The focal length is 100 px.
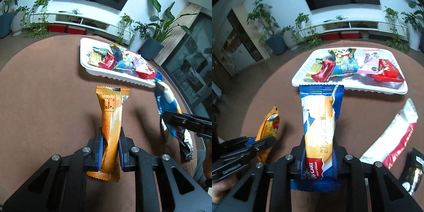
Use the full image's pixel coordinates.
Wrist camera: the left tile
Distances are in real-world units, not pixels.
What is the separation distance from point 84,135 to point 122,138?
0.271 ft

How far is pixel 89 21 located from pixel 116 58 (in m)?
1.782

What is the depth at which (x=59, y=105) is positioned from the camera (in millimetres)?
169

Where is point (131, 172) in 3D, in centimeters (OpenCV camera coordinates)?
(4.3, 11.7, 14.4)

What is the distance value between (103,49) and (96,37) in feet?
0.715

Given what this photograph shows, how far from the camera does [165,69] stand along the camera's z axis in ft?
7.423

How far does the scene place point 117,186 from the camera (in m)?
0.123

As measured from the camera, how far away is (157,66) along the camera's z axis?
214.0 cm

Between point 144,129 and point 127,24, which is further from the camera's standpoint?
point 127,24

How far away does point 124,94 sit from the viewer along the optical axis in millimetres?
113

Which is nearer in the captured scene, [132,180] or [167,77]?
[132,180]

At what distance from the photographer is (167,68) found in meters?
2.263

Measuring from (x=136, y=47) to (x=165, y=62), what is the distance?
1.057 meters

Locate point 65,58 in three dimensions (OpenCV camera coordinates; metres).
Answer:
(-0.117, -0.136, 0.250)

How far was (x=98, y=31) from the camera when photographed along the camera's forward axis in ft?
4.917

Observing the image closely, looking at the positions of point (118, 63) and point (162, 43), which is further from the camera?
point (162, 43)

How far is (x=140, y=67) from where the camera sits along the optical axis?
28.9 centimetres
